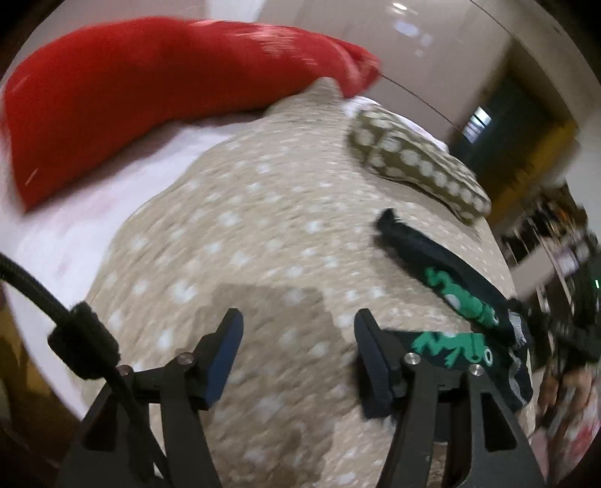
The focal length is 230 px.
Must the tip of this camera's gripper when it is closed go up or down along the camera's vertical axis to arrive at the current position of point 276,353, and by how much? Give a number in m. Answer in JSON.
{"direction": "down", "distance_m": 0.041}

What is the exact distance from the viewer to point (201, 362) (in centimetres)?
7.5

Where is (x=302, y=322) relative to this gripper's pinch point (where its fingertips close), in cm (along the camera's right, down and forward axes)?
(0.3, 2.4, 5.6)

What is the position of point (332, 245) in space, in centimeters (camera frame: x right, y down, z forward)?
(3.8, -0.8, 25.6)

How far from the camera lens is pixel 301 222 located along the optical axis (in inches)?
10.18

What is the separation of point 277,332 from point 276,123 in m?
0.376

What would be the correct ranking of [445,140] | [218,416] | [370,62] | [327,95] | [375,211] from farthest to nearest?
[445,140] → [370,62] → [327,95] → [375,211] → [218,416]

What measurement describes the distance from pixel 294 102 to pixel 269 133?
0.154m

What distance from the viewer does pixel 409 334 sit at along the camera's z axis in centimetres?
21.2

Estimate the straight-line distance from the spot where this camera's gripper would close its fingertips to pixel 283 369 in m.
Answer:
0.060

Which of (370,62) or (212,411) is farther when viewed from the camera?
(370,62)

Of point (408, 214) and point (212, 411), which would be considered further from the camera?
point (408, 214)

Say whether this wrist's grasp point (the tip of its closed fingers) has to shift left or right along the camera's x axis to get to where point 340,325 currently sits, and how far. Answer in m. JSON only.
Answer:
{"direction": "right", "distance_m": 0.038}

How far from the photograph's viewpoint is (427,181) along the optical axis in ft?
1.407

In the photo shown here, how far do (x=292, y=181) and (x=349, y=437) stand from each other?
29.1cm

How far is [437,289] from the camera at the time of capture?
0.279 meters

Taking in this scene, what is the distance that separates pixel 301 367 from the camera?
6.41 inches

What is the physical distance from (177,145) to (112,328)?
0.252 meters

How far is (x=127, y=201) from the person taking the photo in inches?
7.26

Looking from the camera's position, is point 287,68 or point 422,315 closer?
point 422,315

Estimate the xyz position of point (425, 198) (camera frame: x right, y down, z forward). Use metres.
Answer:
(0.290, -0.123, 0.462)

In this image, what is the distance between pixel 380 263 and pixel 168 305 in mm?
231

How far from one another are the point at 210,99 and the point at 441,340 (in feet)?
1.505

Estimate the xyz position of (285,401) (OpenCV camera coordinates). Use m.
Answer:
(-0.010, 0.108, 0.143)

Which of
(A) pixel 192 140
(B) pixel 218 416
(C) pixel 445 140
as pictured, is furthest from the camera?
(C) pixel 445 140

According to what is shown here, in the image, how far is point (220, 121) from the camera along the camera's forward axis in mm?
338

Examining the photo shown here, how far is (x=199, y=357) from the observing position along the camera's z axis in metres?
0.077
